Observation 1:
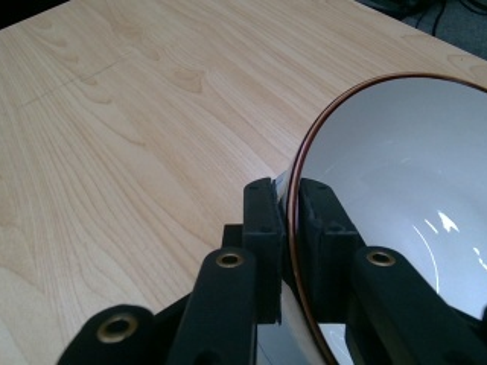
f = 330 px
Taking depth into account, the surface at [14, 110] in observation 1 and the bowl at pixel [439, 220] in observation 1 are 33.2 centimeters apart.
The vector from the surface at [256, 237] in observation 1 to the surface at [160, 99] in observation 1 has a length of 22.5 centimeters.
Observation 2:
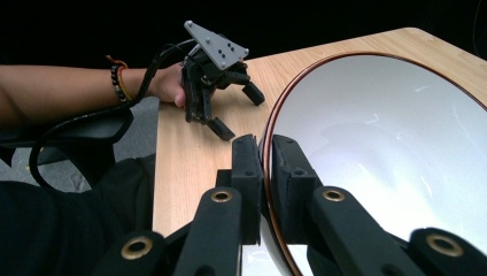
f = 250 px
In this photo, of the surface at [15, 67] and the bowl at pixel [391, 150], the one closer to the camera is the bowl at pixel [391, 150].
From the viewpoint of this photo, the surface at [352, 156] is 16.7 centimeters away.
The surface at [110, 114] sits 44.1 centimeters from the camera.
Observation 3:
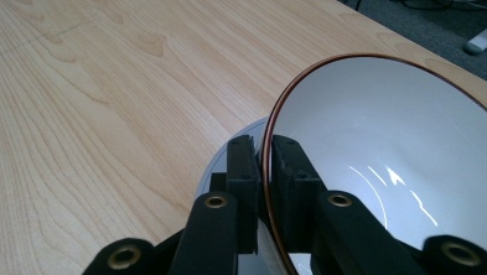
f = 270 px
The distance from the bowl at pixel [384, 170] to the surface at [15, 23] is 35.4 centimeters.
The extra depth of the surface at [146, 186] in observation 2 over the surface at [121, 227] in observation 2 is 7.3 centimeters.
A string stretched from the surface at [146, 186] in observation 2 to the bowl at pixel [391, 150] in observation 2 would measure 33.8 centimeters.
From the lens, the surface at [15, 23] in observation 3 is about 26.3 centimeters away.
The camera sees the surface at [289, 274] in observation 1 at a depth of 8.3 centimeters.
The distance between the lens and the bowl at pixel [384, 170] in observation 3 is 16.3 centimeters.
